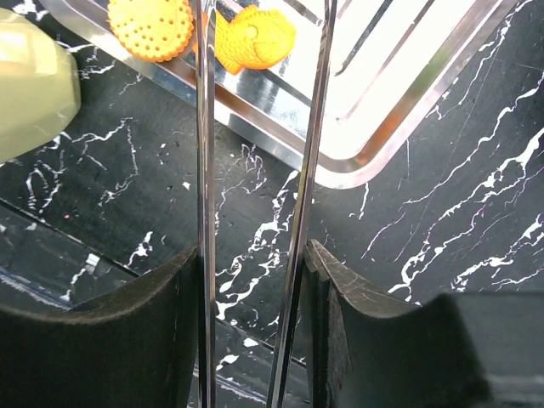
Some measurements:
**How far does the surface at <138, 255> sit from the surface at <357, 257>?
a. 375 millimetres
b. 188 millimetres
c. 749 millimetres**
b

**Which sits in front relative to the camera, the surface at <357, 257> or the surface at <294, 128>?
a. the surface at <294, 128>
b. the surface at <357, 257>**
a

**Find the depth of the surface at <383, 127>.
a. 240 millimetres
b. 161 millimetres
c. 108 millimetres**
a

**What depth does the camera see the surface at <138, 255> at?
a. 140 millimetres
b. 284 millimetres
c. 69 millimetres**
b

